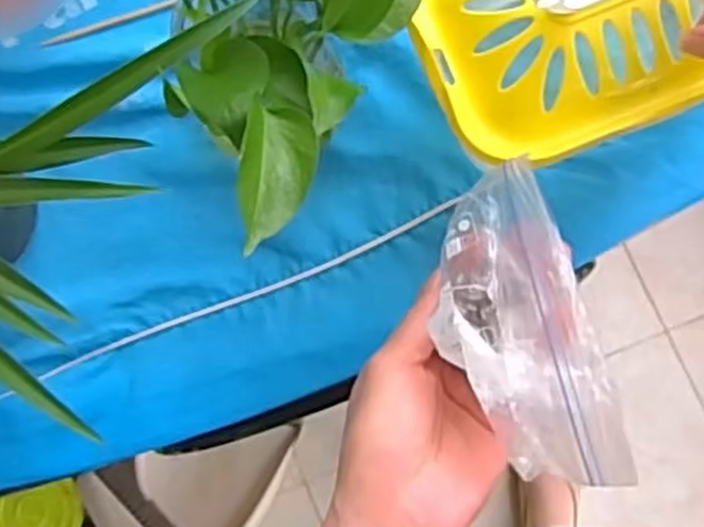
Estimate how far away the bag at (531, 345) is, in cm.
34.0
